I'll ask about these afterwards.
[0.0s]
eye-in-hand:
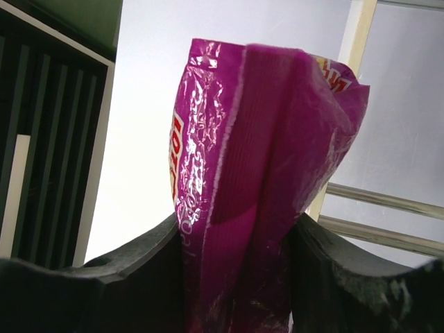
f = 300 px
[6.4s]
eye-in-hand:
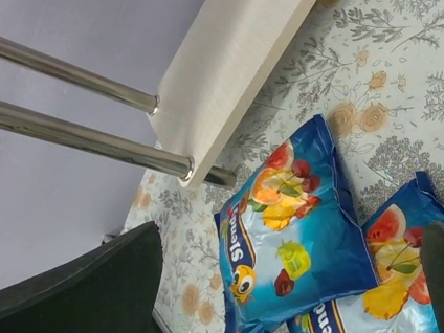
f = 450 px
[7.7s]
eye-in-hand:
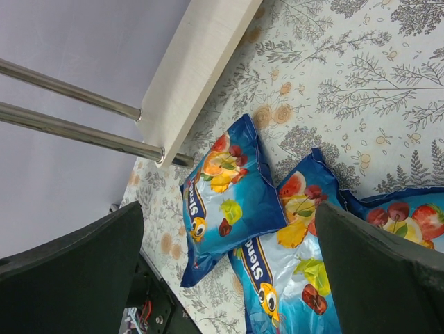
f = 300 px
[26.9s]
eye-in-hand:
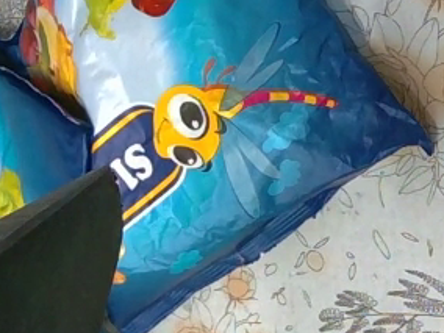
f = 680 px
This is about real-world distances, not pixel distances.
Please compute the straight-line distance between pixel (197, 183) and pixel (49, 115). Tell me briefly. 3.4 in
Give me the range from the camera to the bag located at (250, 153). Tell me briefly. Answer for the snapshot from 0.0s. About 3.4 in from the camera.
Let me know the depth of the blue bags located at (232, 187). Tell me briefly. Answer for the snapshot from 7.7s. Estimated at 16.2 in.
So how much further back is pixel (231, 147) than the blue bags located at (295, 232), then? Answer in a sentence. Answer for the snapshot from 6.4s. Pixel (231, 147) is 7.6 in farther back.
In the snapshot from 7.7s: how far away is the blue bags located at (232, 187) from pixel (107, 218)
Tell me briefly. roughly 11.8 in
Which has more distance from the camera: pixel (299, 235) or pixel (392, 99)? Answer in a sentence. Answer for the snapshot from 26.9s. Pixel (299, 235) is deeper.
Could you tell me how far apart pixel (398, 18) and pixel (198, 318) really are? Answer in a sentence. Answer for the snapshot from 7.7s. That's roughly 19.1 in.
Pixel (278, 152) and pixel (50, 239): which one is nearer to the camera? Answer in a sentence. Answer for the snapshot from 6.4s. That would be pixel (278, 152).
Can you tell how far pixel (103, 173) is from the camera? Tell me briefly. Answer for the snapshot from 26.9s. Roughly 5.7 in from the viewpoint.
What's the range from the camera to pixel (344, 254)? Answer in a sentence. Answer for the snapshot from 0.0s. Its depth is about 3.1 in.
